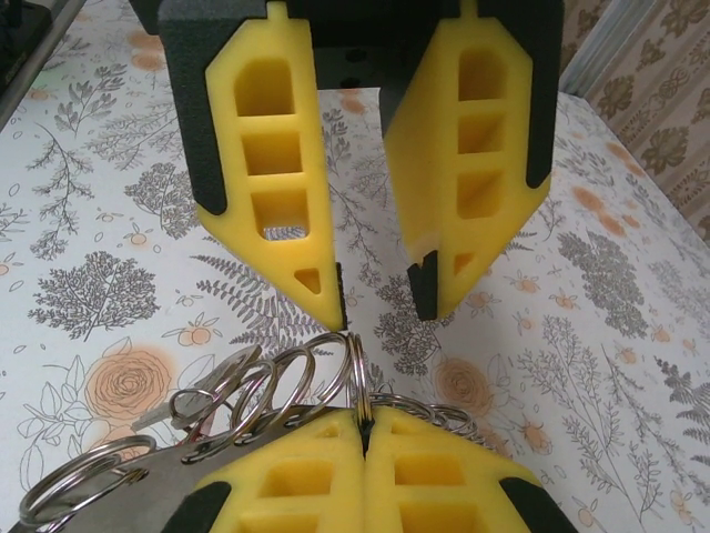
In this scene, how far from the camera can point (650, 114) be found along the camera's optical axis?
2.104 feet

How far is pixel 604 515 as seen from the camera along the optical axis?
0.827 ft

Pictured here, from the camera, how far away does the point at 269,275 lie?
0.287ft

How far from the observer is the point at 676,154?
23.58 inches

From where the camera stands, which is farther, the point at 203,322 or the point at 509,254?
the point at 509,254

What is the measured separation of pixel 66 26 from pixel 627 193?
63.7 cm

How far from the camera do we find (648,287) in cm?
41.7

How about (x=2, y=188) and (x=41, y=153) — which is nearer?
(x=2, y=188)

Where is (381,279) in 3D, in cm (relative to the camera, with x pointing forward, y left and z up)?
(31.7, -1.7, -1.0)

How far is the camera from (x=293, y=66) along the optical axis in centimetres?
7.9

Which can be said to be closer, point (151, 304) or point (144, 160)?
point (151, 304)

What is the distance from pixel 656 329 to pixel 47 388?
44.8 cm

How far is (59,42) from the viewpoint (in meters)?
0.381

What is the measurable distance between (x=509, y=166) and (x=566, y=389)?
0.874 ft

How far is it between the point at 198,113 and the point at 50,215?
250mm

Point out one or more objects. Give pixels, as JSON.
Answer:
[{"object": "keyring", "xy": [357, 383]}]

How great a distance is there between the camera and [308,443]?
7.4 centimetres

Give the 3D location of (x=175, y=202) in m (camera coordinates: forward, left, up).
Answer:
(0.305, 0.129, 0.045)
